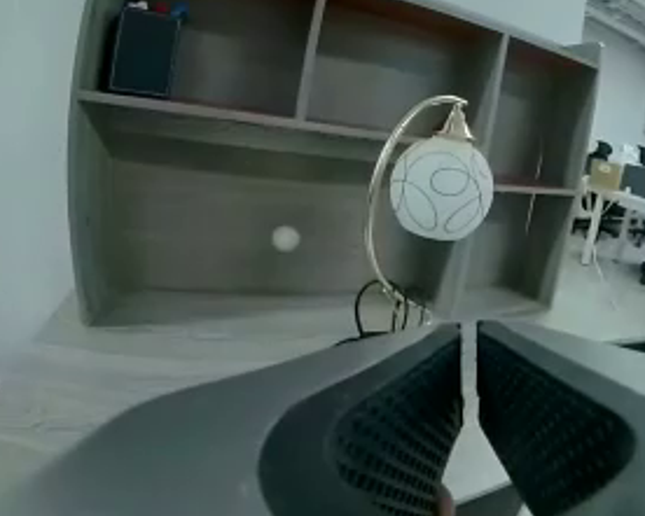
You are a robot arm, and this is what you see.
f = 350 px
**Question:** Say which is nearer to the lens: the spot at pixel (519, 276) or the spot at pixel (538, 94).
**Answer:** spot at pixel (538, 94)

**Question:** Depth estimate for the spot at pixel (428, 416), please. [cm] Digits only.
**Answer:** 10

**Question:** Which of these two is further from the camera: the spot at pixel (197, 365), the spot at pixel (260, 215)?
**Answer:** spot at pixel (260, 215)

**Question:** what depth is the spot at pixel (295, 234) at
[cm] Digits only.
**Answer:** 68

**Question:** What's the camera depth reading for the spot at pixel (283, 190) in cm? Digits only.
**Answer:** 64

